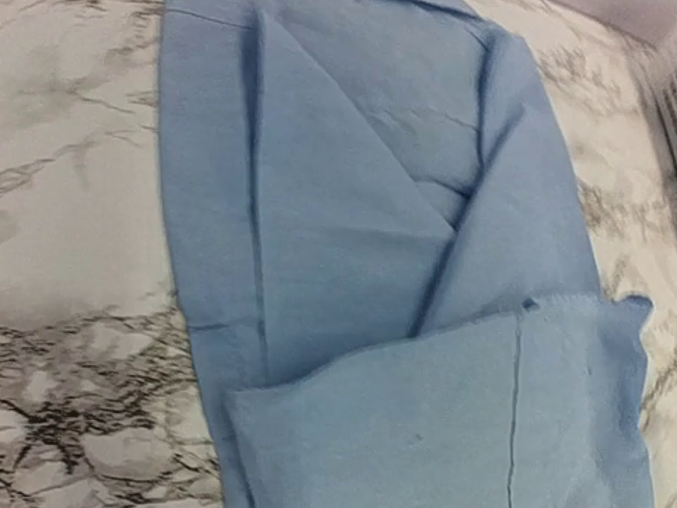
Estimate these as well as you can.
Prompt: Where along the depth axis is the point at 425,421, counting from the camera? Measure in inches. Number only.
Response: 7.7

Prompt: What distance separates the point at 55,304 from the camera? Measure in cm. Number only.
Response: 18.3

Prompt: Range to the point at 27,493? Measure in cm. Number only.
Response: 15.4

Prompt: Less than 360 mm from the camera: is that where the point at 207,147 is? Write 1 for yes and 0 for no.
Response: 1

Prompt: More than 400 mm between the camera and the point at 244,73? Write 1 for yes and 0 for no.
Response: 0

